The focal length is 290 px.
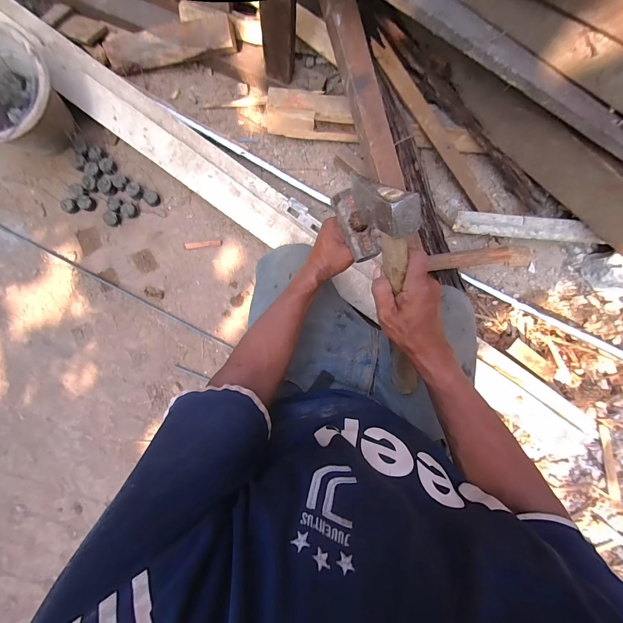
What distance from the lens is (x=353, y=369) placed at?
0.498 m

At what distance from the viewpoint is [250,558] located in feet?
0.500

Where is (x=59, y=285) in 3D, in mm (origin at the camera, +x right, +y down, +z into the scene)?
(-631, -67, 721)

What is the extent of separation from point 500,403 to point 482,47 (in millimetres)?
744

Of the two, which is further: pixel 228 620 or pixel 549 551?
pixel 549 551

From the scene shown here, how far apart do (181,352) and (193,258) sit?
24.5 centimetres

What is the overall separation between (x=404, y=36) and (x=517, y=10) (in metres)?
0.219

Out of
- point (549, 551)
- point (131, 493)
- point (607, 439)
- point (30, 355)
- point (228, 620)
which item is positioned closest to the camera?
point (228, 620)

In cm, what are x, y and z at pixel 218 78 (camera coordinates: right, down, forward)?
(-24.8, -61.8, 75.7)

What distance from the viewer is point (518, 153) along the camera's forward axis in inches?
27.54

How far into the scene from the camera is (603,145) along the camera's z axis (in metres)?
0.565

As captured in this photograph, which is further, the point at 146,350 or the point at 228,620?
the point at 146,350

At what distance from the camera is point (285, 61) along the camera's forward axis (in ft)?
2.169

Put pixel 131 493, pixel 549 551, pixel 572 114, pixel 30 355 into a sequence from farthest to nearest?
pixel 30 355 > pixel 572 114 > pixel 549 551 > pixel 131 493

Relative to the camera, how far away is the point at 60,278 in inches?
28.40

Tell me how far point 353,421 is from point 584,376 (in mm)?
816

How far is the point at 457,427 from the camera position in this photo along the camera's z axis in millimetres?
357

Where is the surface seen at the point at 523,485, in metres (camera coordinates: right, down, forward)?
(0.230, 0.188, 0.329)

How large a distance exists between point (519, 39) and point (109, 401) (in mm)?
1194

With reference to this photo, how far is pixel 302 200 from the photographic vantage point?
0.776 meters

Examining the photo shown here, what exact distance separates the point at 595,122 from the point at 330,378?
2.225 feet

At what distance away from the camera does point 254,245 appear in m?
0.765

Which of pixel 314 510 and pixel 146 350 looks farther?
pixel 146 350
